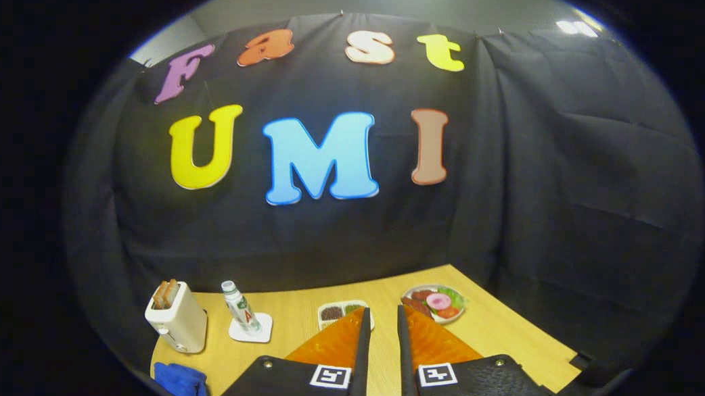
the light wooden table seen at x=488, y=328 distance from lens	42.4 cm
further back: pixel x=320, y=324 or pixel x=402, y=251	pixel x=402, y=251
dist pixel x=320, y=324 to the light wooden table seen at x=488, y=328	49.7 cm
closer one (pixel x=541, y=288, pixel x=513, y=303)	pixel x=541, y=288
